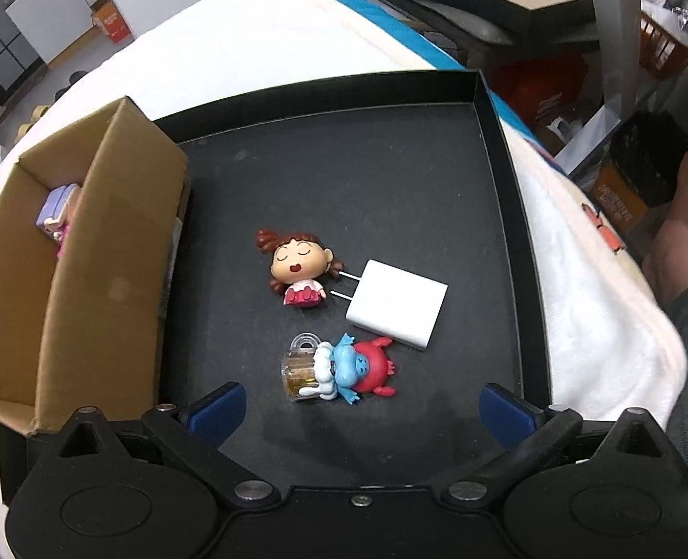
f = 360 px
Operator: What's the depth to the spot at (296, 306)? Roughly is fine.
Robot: 21 cm
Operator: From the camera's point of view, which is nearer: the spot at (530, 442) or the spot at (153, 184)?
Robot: the spot at (530, 442)
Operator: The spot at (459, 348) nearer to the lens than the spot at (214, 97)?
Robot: yes
